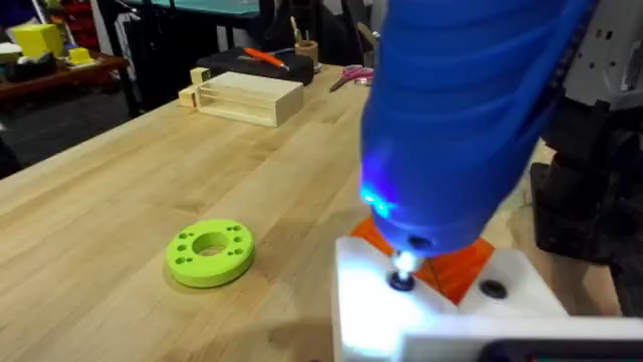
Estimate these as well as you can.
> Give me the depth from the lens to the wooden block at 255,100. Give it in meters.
I'd estimate 0.687 m.
